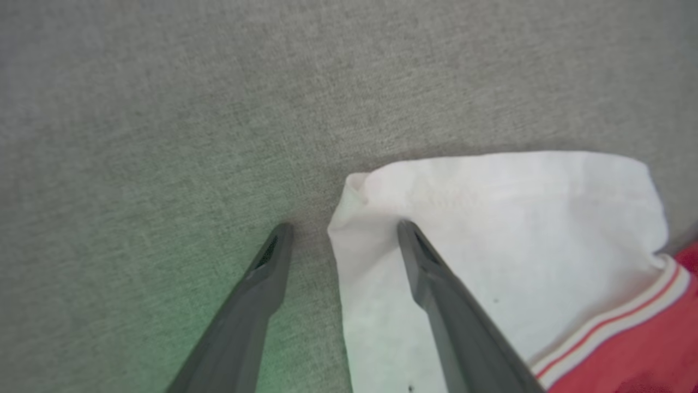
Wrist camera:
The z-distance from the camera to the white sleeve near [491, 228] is 12.2 centimeters.
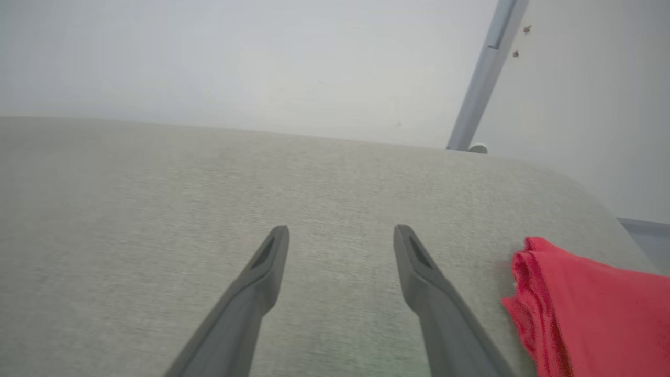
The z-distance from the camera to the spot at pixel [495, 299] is 17.6 centimeters.
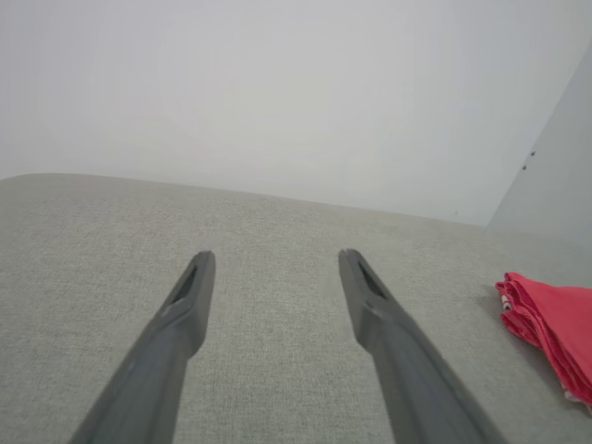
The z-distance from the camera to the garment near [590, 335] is 29.3 centimeters.
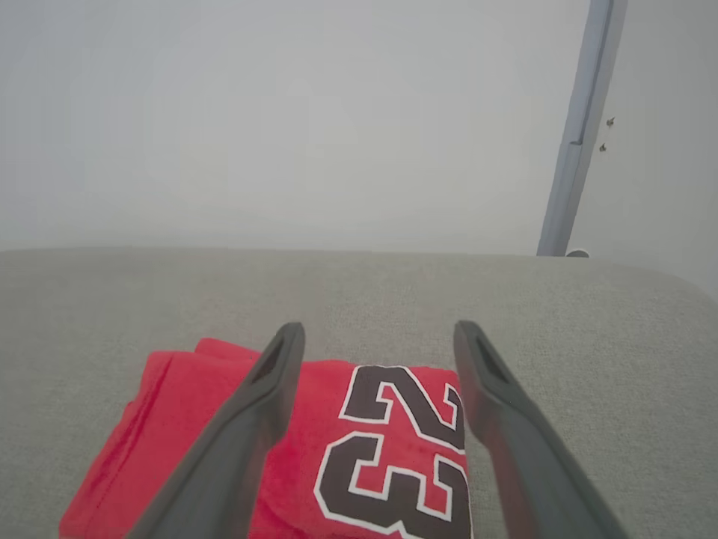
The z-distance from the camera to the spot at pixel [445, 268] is 41.2 centimeters.
